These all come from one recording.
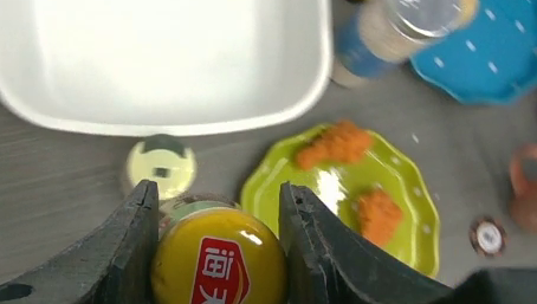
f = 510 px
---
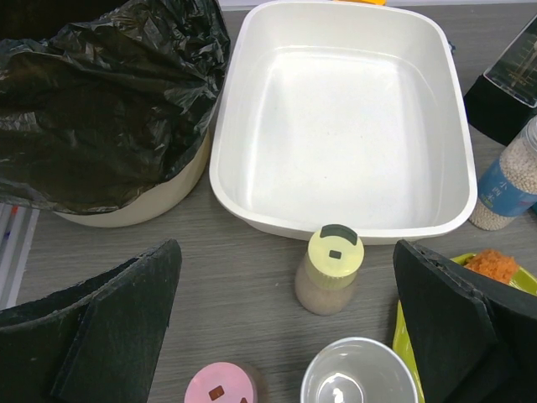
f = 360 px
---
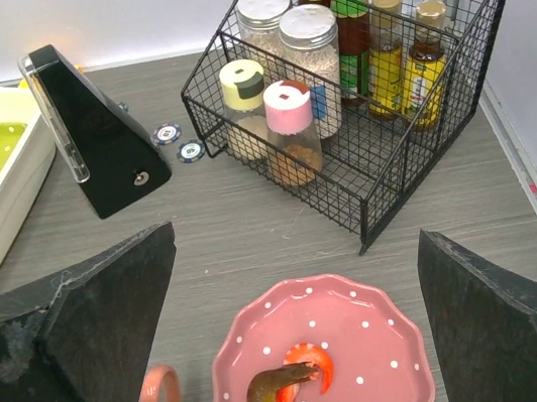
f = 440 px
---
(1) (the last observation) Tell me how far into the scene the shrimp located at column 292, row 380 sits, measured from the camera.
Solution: 38.3 cm
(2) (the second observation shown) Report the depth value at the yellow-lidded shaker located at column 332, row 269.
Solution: 28.7 cm
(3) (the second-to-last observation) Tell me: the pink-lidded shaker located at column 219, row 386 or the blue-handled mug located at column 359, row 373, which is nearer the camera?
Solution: the pink-lidded shaker
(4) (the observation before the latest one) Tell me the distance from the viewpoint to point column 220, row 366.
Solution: 25.6 cm
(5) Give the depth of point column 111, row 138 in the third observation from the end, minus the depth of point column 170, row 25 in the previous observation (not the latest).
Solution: 20.6 cm
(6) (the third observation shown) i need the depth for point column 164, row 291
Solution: 14.6 cm
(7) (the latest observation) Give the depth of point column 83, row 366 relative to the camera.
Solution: 9.5 cm
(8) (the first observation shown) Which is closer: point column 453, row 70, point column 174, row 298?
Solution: point column 174, row 298
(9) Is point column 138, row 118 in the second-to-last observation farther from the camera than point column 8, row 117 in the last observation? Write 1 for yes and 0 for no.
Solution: 0
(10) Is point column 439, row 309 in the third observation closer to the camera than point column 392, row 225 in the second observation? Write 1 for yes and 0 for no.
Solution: 1
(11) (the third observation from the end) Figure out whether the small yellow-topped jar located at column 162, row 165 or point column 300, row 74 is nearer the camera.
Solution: the small yellow-topped jar located at column 162, row 165
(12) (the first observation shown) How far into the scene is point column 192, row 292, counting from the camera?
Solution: 10.9 cm
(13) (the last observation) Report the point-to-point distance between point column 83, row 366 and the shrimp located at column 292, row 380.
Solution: 31.8 cm
